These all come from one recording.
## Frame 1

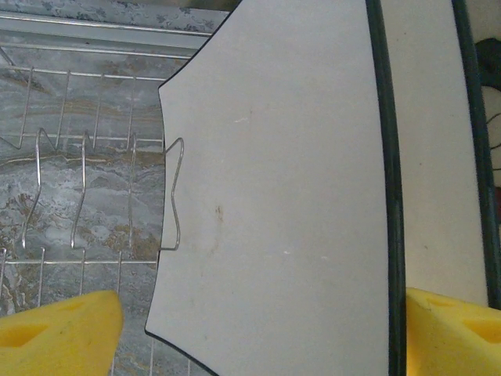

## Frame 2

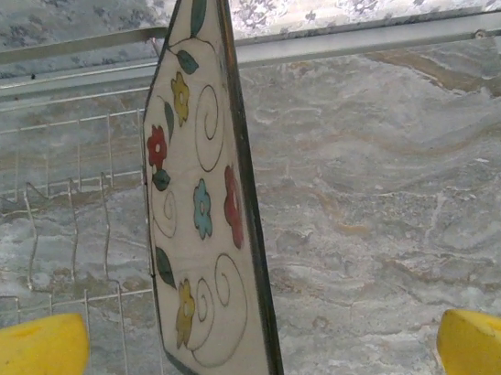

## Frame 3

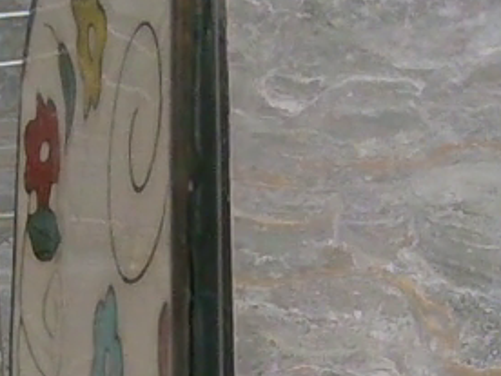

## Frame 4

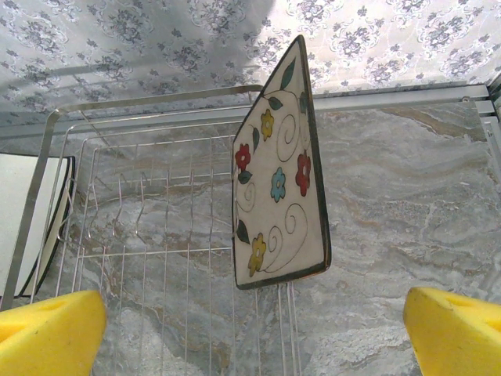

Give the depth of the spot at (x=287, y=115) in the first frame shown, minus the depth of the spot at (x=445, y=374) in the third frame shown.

-5.1 inches

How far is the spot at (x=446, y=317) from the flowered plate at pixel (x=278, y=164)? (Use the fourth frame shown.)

9.7 inches

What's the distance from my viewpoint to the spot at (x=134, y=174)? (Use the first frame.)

11.7 inches

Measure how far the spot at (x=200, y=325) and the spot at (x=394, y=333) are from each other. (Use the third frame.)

9.3 inches

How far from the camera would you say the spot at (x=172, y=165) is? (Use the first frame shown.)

10.0 inches

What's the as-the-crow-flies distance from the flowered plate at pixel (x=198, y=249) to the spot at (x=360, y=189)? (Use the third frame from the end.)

7.6 inches

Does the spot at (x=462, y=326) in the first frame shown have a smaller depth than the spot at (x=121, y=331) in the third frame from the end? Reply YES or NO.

YES

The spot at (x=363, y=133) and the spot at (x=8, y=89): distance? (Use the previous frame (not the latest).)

6.1 inches

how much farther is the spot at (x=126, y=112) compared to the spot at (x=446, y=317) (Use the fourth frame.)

18.1 inches

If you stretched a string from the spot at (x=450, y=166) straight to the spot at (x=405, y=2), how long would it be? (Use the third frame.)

3.0 inches

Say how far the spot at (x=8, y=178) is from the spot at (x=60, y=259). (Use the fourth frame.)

7.0 inches

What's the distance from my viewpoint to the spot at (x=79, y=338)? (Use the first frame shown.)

2.9 inches

